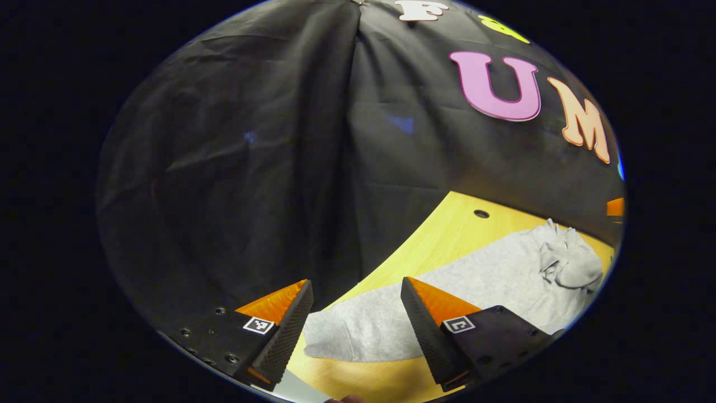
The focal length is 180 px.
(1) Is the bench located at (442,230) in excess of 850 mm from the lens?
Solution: Nope.
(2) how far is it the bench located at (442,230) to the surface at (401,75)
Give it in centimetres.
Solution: 60.4 cm.
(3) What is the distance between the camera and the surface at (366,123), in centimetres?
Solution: 60.1 cm.
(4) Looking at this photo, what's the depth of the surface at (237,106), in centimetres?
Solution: 26.6 cm.
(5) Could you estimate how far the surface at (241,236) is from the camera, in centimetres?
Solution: 37.1 cm.
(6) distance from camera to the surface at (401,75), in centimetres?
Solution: 47.4 cm.
